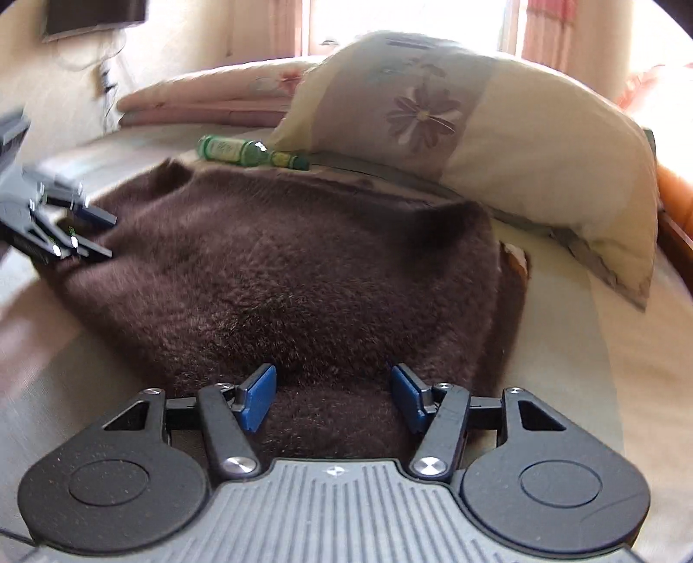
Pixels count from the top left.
Find the real distance, not the image one, between pixel (569, 283) and pixel (66, 369).
A) 85.6 centimetres B) 46.4 centimetres
B
Find the real distance, not the image one, between pixel (546, 155) and pixel (422, 189).
A) 46.2 centimetres B) 72.6 centimetres C) 29.4 centimetres D) 18.7 centimetres
D
Find the real distance, not the image one, between pixel (538, 337) and pixel (75, 154).
A) 123.1 centimetres B) 287.7 centimetres C) 188.2 centimetres D) 439.7 centimetres
A
